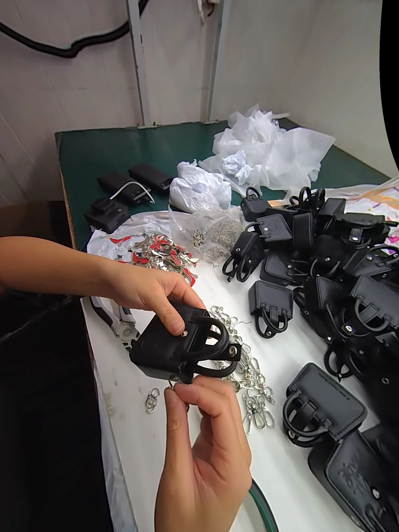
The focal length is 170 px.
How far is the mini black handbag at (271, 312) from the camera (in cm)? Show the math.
Opposite edges: (268, 282), (268, 338)
Actual size ~ 10.7 cm
Size in the image = 338 - 282 = 56 px
Depth = focal length * actual size / size in the image = 170 * 10.7 / 56 = 32.5 cm
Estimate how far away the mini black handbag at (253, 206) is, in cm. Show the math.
Opposite edges: (245, 193), (266, 215)
Actual size ~ 8.5 cm
Size in the image = sqrt((266 - 245)**2 + (215 - 193)**2) = 30 px
Depth = focal length * actual size / size in the image = 170 * 8.5 / 30 = 48.2 cm
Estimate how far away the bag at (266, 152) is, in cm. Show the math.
Opposite edges: (215, 135), (317, 178)
Actual size ~ 37.6 cm
Size in the image = sqrt((317 - 215)**2 + (178 - 135)**2) = 111 px
Depth = focal length * actual size / size in the image = 170 * 37.6 / 111 = 57.6 cm
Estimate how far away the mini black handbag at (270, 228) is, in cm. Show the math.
Opposite edges: (266, 216), (282, 247)
Actual size ~ 8.1 cm
Size in the image = sqrt((282 - 266)**2 + (247 - 216)**2) = 35 px
Depth = focal length * actual size / size in the image = 170 * 8.1 / 35 = 39.3 cm
